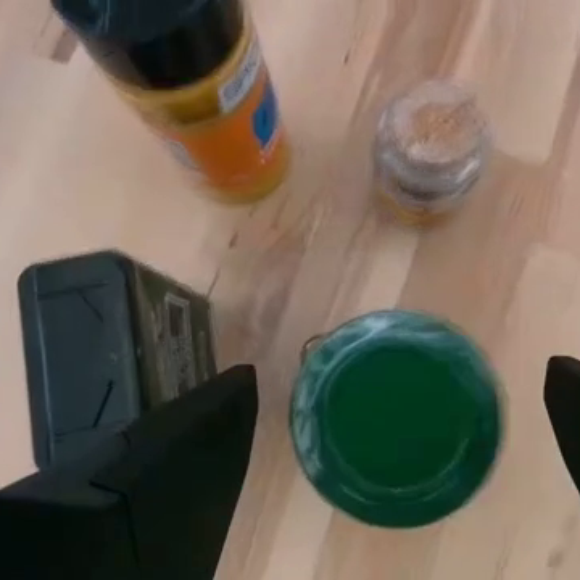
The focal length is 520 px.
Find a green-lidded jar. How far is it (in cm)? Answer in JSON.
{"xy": [395, 421], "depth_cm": 11.1}
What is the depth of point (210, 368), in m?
0.209
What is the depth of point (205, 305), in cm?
21.7
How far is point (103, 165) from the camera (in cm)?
23.2
